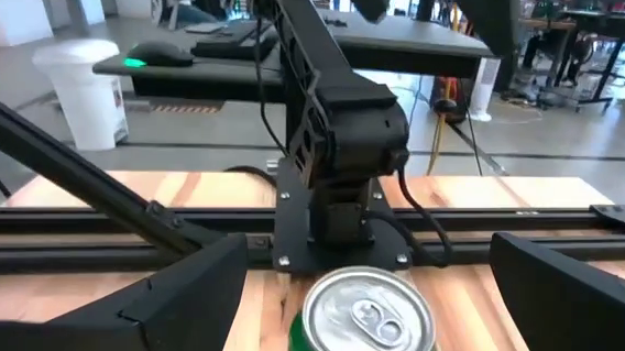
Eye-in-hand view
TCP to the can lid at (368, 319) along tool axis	2.0 centimetres
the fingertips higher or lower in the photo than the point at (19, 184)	lower
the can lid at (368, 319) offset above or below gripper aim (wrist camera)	down by 4.6 centimetres
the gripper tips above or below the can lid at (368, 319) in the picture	above
